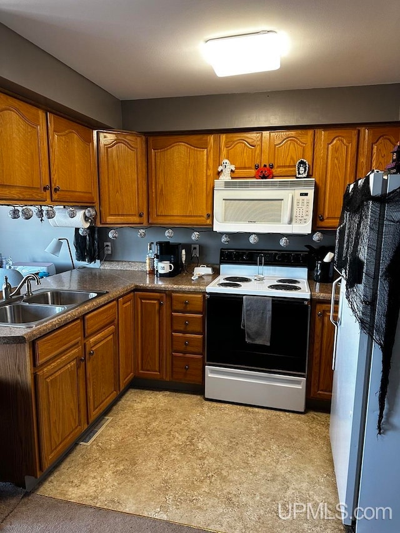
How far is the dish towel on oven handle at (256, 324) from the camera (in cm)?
256.4
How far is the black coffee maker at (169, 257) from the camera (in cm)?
308.8
